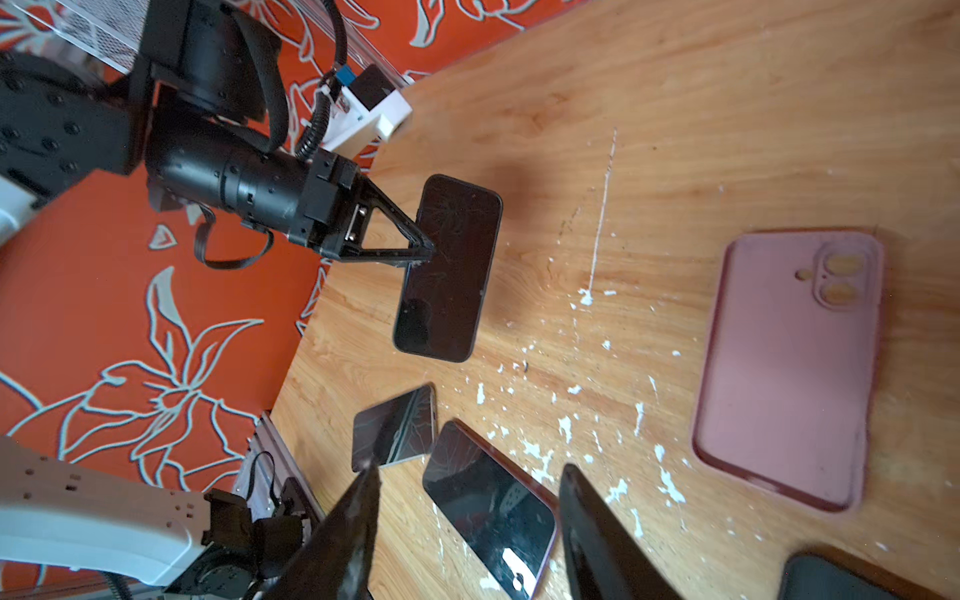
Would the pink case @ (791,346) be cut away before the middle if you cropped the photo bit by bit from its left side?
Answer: No.
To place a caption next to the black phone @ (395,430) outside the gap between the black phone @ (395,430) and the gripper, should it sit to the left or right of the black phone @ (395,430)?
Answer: Left.
